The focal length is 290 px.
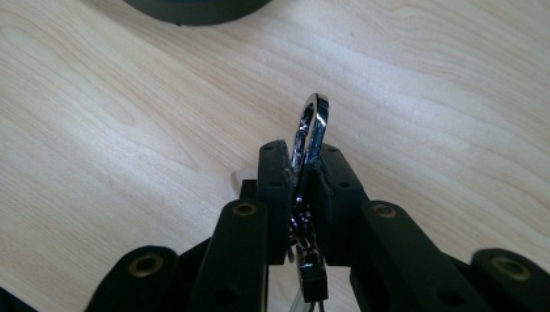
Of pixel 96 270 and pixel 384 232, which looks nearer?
pixel 384 232

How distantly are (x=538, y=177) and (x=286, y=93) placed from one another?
169 millimetres

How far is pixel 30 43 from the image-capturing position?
0.178m

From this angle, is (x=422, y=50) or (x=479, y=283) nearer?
(x=479, y=283)

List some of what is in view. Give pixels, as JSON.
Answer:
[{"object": "shiny metal keyring clip", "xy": [313, 130]}]

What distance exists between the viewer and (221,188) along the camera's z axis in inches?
7.04

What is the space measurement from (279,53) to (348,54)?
1.71 inches

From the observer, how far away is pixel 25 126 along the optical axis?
179mm

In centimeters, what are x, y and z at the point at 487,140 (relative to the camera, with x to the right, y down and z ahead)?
(13.5, -1.0, 17.9)

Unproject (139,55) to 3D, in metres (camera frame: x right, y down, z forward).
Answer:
(-0.085, -0.063, 0.178)

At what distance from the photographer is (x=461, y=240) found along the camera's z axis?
7.07 inches

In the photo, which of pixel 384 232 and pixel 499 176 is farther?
pixel 499 176

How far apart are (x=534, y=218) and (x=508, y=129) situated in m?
0.059

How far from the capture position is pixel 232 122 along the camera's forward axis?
0.585ft

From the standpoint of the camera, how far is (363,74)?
178 mm

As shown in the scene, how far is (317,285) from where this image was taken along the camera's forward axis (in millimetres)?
88

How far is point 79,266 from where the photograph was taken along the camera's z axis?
17.9cm

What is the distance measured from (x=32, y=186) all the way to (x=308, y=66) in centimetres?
19.1
